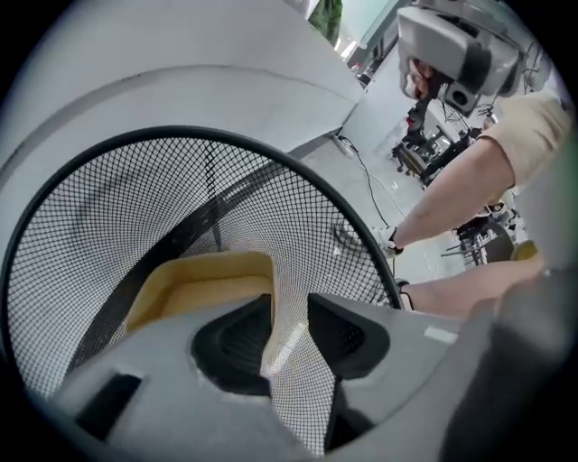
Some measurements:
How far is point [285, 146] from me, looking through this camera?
35.4 cm, roughly.

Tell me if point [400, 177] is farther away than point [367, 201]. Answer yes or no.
Yes

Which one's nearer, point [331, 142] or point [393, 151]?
I'd say point [331, 142].

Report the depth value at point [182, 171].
15.1 cm from the camera.

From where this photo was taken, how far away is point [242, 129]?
Close to 17.5 cm.

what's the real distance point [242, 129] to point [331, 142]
roughly 83.5 cm

